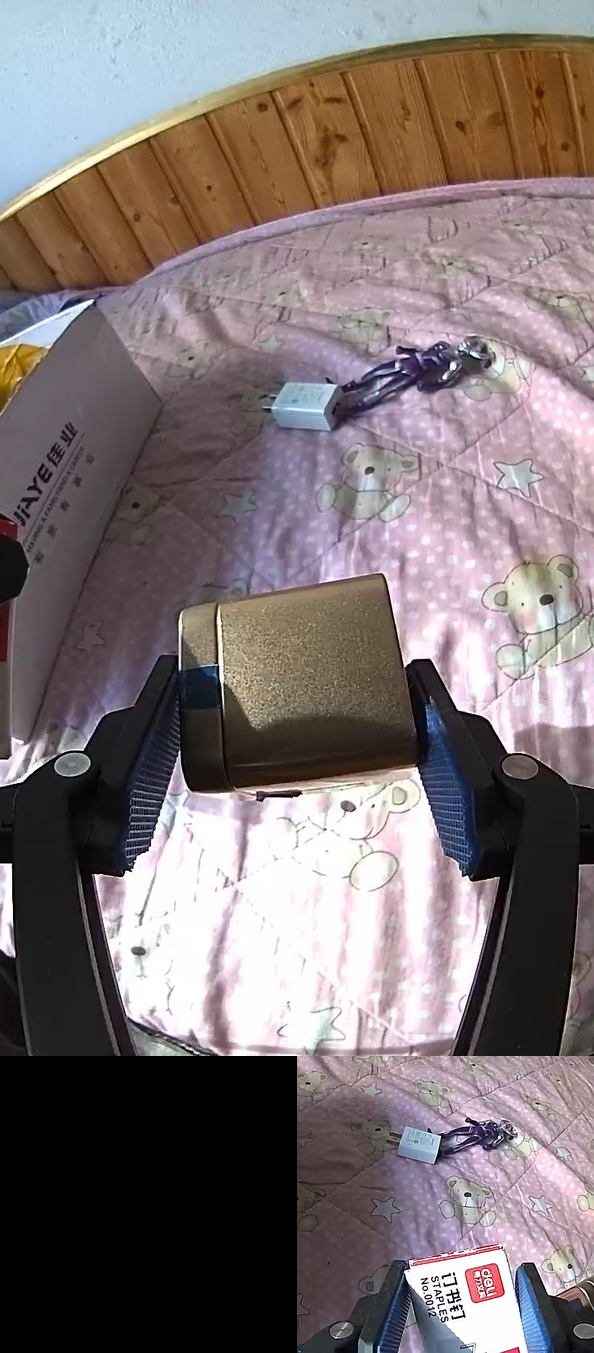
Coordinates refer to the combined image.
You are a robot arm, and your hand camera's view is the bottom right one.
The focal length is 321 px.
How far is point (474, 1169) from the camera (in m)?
0.365
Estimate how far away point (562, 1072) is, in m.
0.612
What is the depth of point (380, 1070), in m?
0.435
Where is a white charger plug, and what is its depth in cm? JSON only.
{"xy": [418, 1145], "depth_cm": 33.5}
